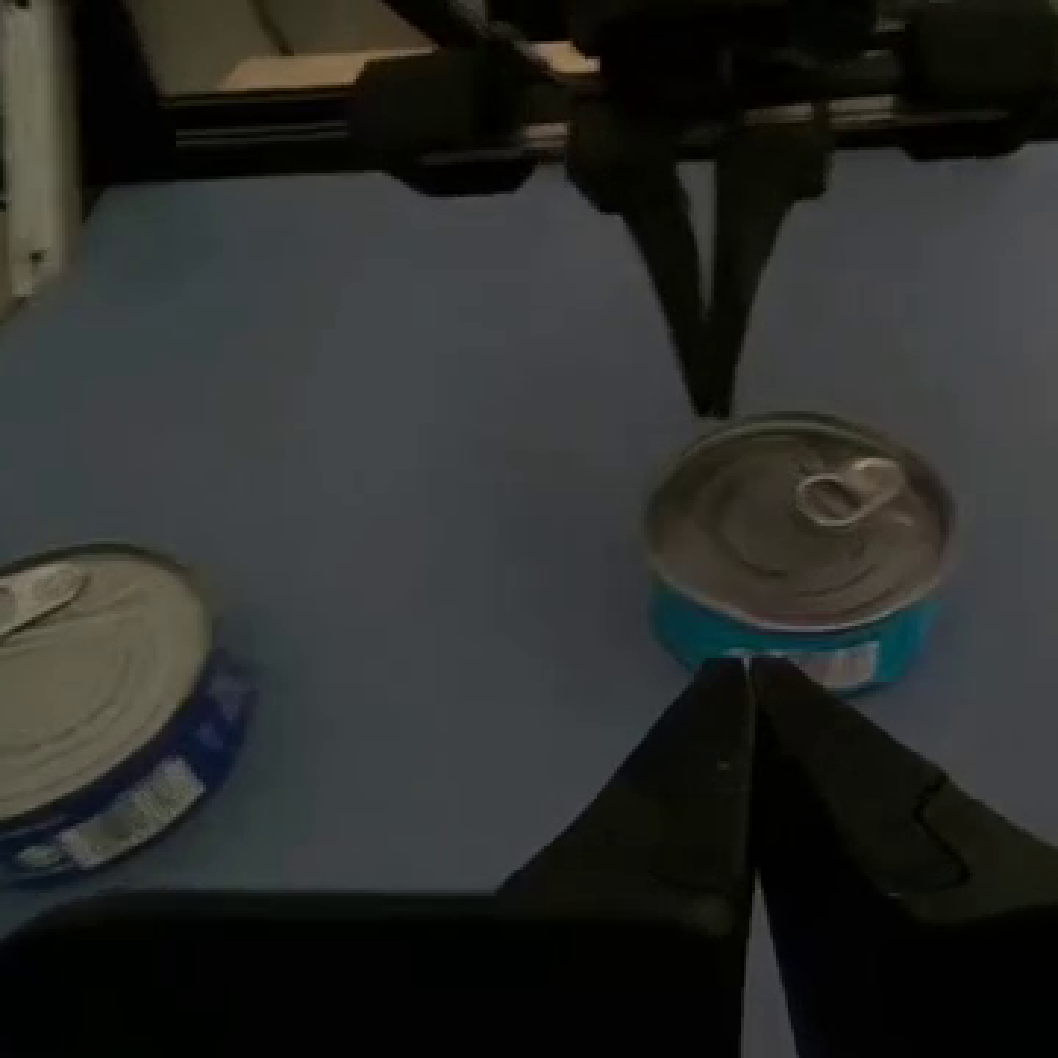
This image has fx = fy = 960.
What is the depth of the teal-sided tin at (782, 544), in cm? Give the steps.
True size ~ 7.8 cm
Opposite edges: (648, 521), (940, 573)
Size in the image = sqrt((940 - 648)**2 + (573 - 521)**2) = 297 px
Depth = focal length * true size / size in the image = 960 * 7.8 / 297 = 25.2 cm
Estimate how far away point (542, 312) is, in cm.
40.0
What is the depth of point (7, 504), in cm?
32.4
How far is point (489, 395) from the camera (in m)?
0.36
